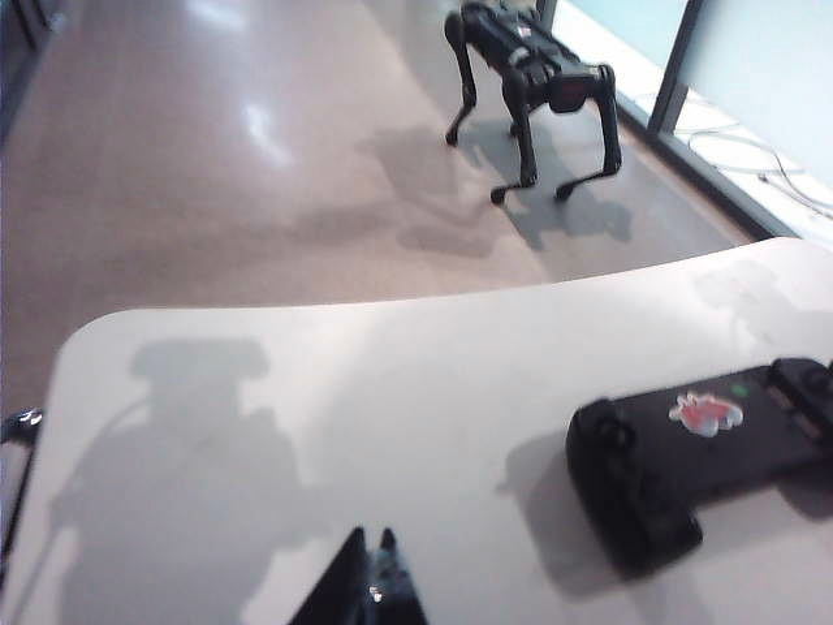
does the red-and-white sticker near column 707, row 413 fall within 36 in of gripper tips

Yes

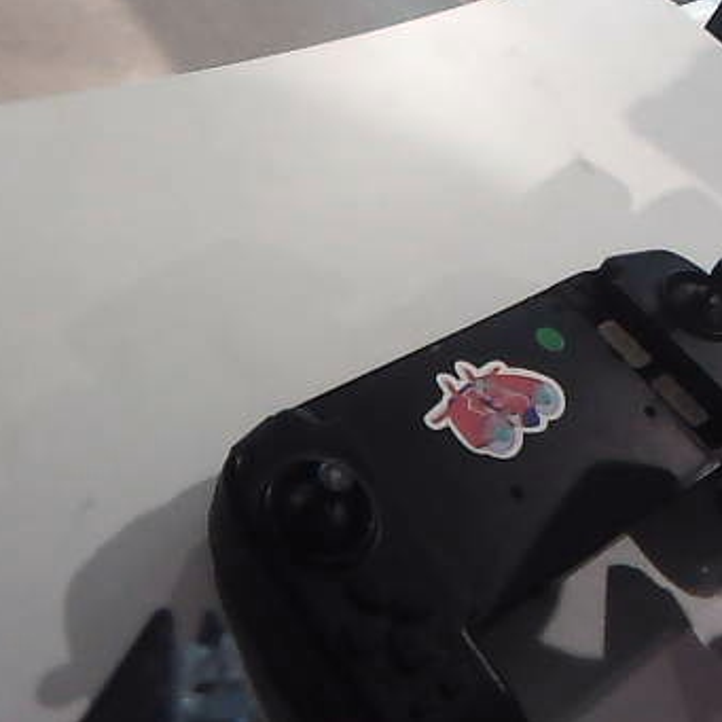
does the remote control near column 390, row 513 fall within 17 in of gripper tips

Yes

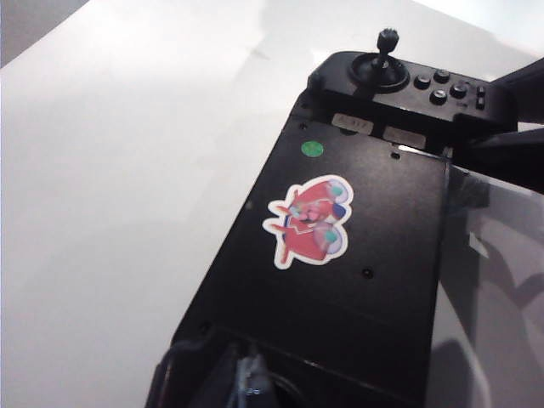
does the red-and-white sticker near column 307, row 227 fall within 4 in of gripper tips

Yes

